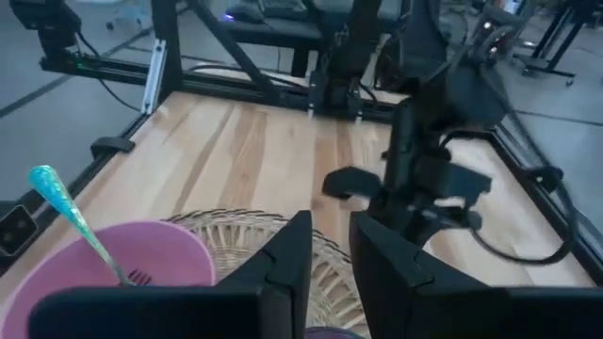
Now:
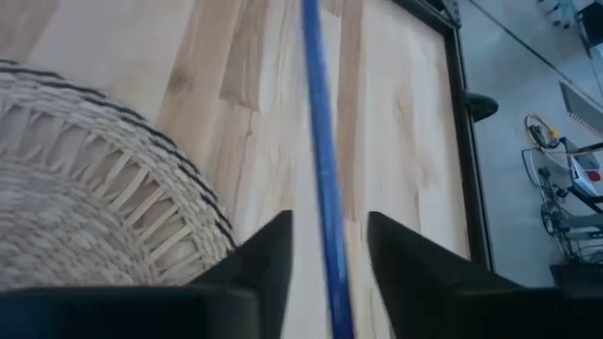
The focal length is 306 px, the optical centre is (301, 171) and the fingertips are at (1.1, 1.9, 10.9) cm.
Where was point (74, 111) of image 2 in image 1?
[271, 225]
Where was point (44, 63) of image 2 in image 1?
[254, 208]
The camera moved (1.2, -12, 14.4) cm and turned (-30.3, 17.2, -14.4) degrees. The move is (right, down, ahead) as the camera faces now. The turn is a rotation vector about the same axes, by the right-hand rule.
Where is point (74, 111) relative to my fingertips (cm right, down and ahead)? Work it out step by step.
In image 1: (271, 225)
Lens distortion: small
Corrected for the turn = (271, 225) rotated by (30.3, -17.2, 14.4) degrees = (174, 31)
Parallax in x = 174 − 74 = 100 px
Pixels from centre = 174 − 301 = -127 px
Depth = (focal length × move right − pixels from centre × move ahead) ÷ parallax = (306 × 1.2 − (-127) × 14.4) ÷ 100 = (367.2 − (-1828.8)) ÷ 100 = 2196 ÷ 100 = 22.0 cm
Right of the camera ≈ -16.5 cm
Down from the camera ≈ -4.4 cm
From the fingertips = (right, down, depth) − fingertips = (-16.5, -4.4, 22.0) − (1.1, 1.9, 10.9) = (-17.6, -6.3, 11.1) cm
Between the fingers? no
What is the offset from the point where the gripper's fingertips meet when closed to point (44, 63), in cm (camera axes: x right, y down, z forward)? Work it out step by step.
In image 1: (254, 208)
Lens distortion: small
Corrected for the turn = (254, 208) rotated by (30.3, -17.2, 14.4) degrees = (154, 3)
Parallax in x = 154 − 44 = 110 px
Pixels from centre = 154 − 301 = -147 px
Depth = (focal length × move right − pixels from centre × move ahead) ÷ parallax = (306 × 1.2 − (-147) × 14.4) ÷ 110 = (367.2 − (-2116.8)) ÷ 110 = 2484 ÷ 110 = 22.6 cm
Right of the camera ≈ -19.3 cm
Down from the camera ≈ -8.1 cm
From the fingertips = (right, down, depth) − fingertips = (-19.3, -8.1, 22.6) − (1.1, 1.9, 10.9) = (-20.4, -10.0, 11.7) cm
Between the fingers? no
